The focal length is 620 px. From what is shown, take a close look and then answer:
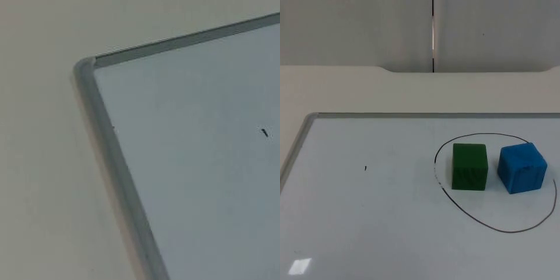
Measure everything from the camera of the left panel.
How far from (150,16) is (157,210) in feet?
0.85

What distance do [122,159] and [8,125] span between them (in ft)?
0.37

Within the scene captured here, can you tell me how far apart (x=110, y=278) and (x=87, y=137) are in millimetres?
144

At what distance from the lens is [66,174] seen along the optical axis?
0.51 m

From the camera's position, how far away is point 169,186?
1.592 feet

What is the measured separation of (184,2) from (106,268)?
33.7 cm

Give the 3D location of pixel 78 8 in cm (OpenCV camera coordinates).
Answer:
(-6.6, -13.9, 67.1)

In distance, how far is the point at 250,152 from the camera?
505 mm

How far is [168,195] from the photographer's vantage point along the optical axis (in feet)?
1.57

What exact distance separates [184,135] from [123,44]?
14.3cm

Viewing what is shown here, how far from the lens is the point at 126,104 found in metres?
0.56

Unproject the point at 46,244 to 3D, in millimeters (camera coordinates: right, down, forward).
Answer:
(-70, 77, 457)

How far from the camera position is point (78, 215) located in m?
0.47

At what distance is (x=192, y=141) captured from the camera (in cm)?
51.9

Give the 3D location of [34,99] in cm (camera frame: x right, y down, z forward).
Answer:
(-9.6, -3.7, 57.2)

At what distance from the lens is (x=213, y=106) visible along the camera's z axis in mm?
546

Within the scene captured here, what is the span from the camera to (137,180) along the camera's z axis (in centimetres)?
49.2

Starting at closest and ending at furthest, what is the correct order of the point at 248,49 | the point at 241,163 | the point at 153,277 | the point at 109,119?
1. the point at 153,277
2. the point at 241,163
3. the point at 109,119
4. the point at 248,49

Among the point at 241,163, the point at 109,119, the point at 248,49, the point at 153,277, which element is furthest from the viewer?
the point at 248,49

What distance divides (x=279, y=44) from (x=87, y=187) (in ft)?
0.80

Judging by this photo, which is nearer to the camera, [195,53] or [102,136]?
[102,136]

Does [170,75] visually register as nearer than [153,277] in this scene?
No
